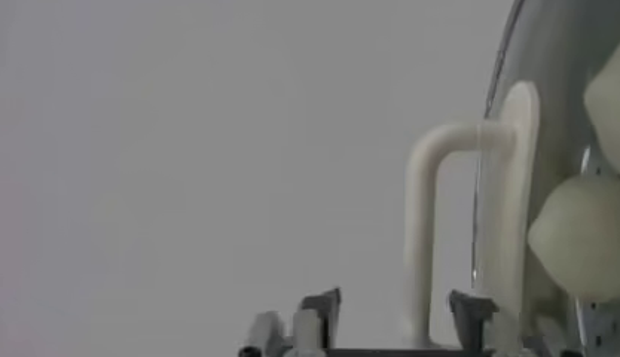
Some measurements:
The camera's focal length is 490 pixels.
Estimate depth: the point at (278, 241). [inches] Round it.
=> 22 in
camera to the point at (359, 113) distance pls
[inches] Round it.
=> 20 in
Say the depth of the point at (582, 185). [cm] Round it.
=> 28 cm
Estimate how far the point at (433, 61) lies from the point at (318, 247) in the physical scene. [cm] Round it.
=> 23 cm
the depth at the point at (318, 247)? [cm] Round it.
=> 54 cm
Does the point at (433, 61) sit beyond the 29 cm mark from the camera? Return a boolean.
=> true
